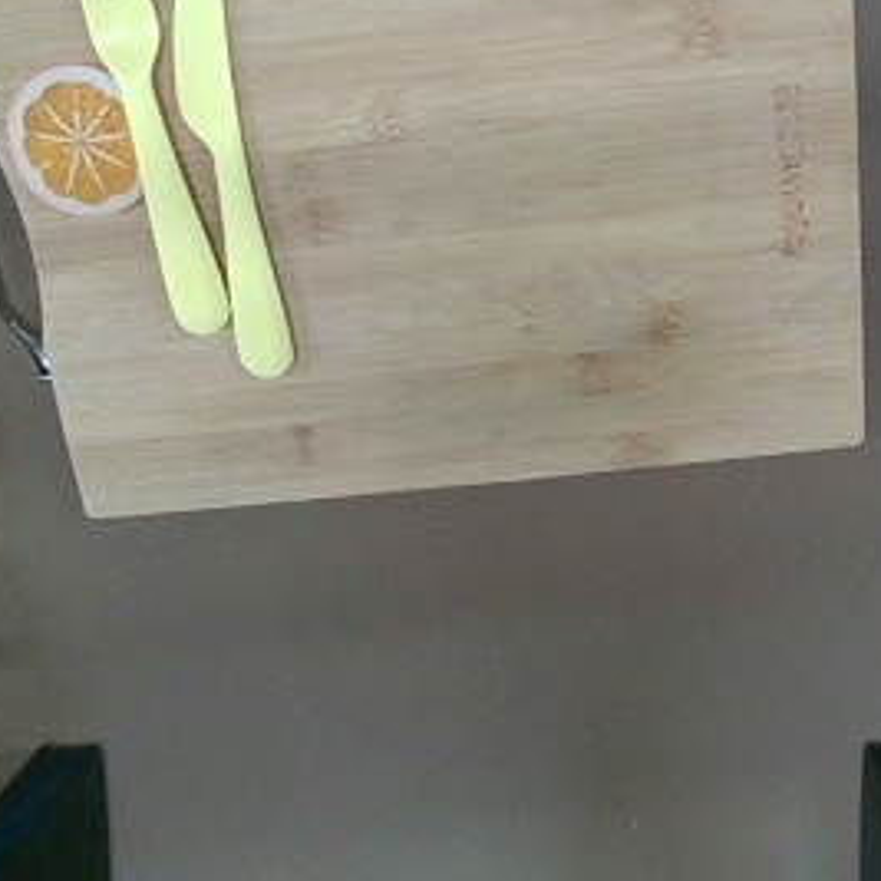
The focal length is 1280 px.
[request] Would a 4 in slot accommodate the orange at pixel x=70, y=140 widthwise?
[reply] yes
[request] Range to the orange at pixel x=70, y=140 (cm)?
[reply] approximately 47.7 cm
